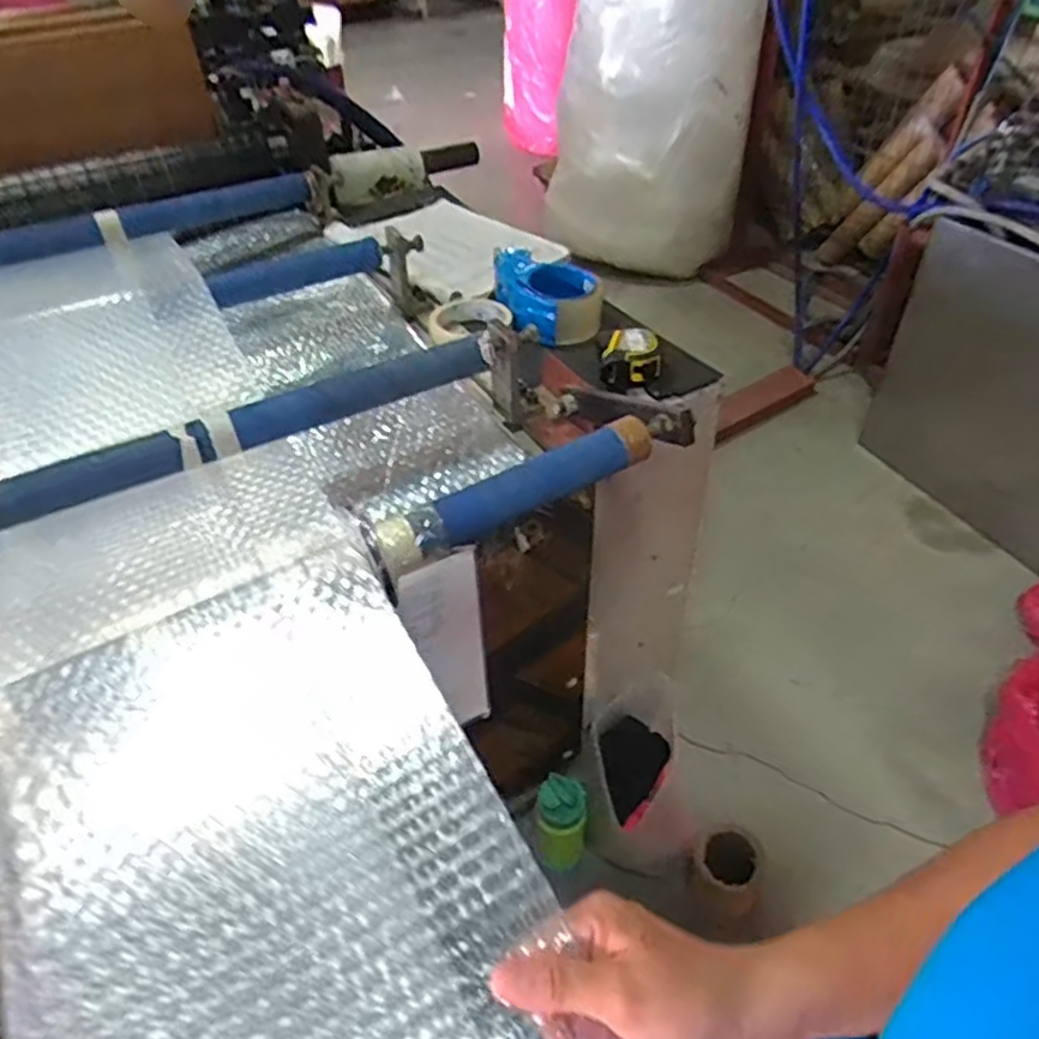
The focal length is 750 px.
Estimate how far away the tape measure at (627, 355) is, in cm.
79.1
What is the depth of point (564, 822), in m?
1.07
